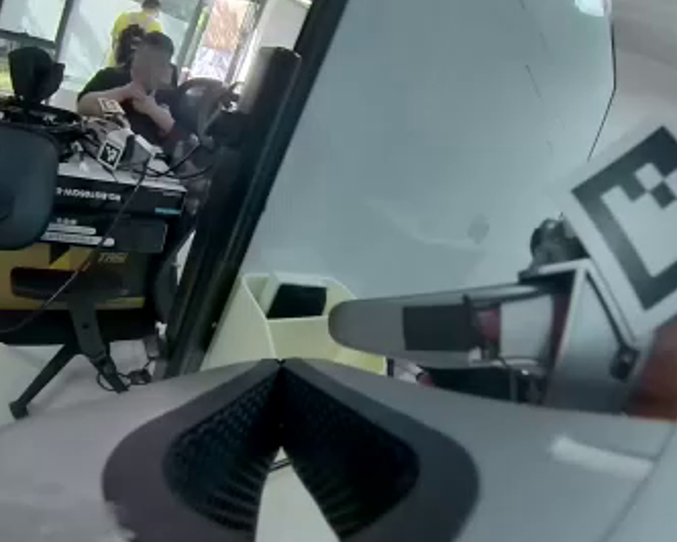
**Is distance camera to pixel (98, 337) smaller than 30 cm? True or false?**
false

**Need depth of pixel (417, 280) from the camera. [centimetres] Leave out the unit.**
45.5

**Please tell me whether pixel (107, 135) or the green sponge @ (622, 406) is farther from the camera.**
can't see any green sponge

